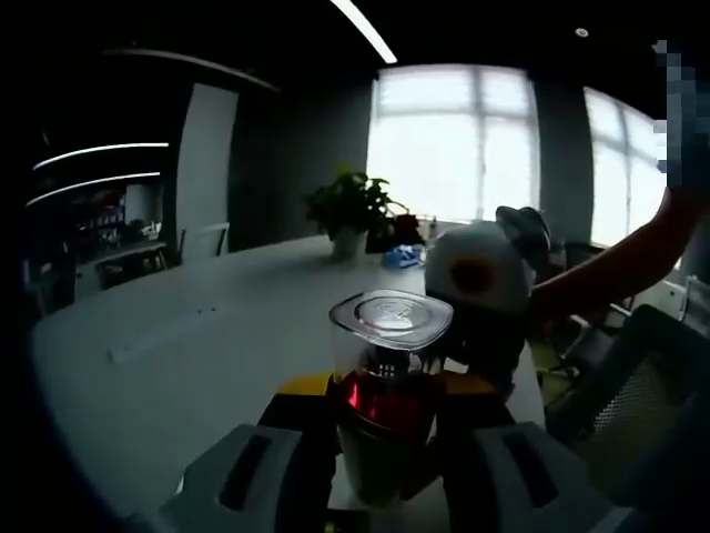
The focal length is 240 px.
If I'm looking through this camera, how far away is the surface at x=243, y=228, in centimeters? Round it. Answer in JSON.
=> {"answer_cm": 276}
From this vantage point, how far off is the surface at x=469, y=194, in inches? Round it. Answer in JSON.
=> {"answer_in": 77}
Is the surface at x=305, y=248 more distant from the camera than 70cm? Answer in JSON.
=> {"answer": true}
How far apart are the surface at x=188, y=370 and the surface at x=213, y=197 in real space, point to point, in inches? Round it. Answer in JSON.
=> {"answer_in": 102}
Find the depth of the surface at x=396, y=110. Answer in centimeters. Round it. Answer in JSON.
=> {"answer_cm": 199}
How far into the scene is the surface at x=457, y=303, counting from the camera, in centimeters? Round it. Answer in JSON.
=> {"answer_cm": 15}
